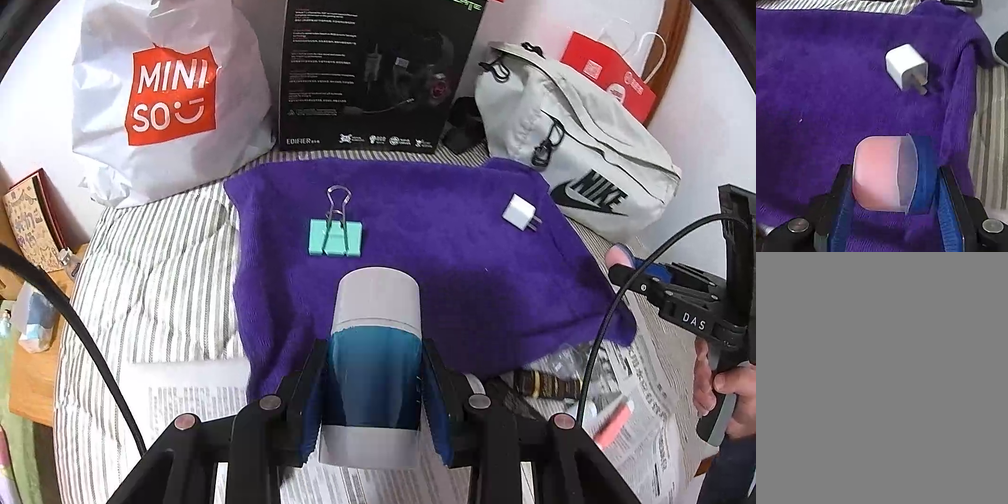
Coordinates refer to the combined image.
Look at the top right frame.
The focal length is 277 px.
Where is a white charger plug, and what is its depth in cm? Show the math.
Location: (907, 69)
Opposite edges: (893, 49), (926, 92)
Span in the image = sqrt((926 - 893)^2 + (92 - 49)^2) = 54 px
True span: about 4.6 cm
Depth = focal length * true span / span in the image = 277 * 4.6 / 54 = 23.6 cm
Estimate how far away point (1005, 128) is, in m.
0.22
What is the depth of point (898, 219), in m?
0.17
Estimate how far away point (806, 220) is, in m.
0.08
